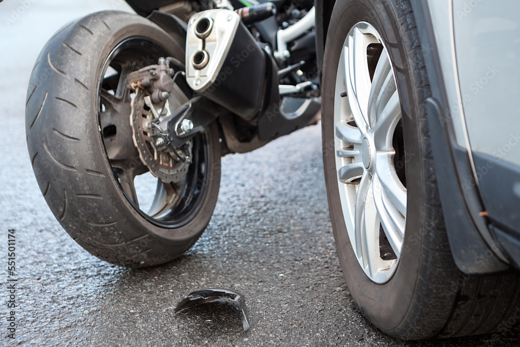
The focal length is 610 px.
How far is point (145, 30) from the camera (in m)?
1.469
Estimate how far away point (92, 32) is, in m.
1.335
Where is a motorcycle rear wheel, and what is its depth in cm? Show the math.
Position in the image: (106, 146)
Edges: (71, 24), (150, 265)
Apparent size = sqrt((150 - 71)^2 + (265 - 24)^2) = 254 px
Physical size ≈ 54.6 cm
Distance = focal length * physical size / apparent size = 610 * 54.6 / 254 = 131.1 cm
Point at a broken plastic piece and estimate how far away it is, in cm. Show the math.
Position in the image: (215, 296)
Edges: (181, 300), (245, 304)
Apparent size = sqrt((245 - 181)^2 + (304 - 300)^2) = 64 px
Physical size ≈ 13.1 cm
Distance = focal length * physical size / apparent size = 610 * 13.1 / 64 = 124.9 cm
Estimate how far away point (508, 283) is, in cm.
102.4
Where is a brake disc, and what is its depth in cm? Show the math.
Position in the image: (148, 146)
Edges: (132, 98), (178, 181)
Apparent size = sqrt((178 - 132)^2 + (181 - 98)^2) = 95 px
Physical size ≈ 22.5 cm
Distance = focal length * physical size / apparent size = 610 * 22.5 / 95 = 144.5 cm
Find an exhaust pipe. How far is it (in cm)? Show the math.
Position in the image: (227, 62)
Edges: (199, 12), (257, 115)
Apparent size = sqrt((257 - 199)^2 + (115 - 12)^2) = 118 px
Physical size ≈ 28.9 cm
Distance = focal length * physical size / apparent size = 610 * 28.9 / 118 = 149.4 cm
